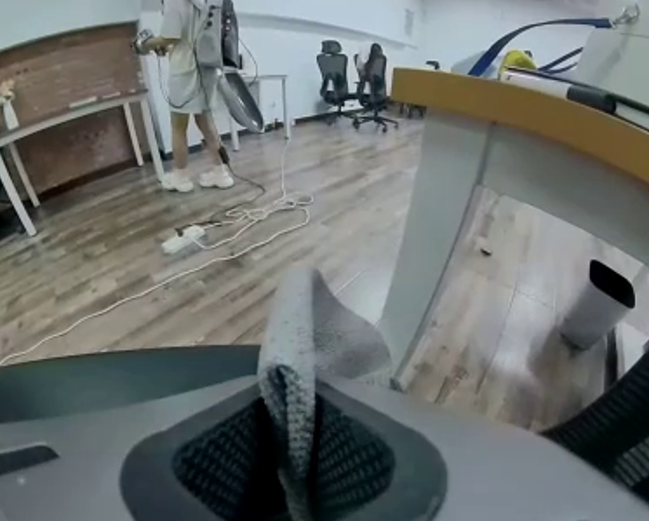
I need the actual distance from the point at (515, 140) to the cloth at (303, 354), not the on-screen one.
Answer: About 0.17 m
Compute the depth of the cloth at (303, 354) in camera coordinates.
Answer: About 0.09 m
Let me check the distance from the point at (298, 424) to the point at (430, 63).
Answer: About 6.32 m
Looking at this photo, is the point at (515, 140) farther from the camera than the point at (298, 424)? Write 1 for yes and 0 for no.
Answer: 1
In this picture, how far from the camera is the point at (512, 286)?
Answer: About 1.07 m
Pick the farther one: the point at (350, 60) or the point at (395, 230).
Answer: The point at (350, 60)
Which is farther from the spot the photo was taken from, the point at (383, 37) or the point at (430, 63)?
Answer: The point at (430, 63)
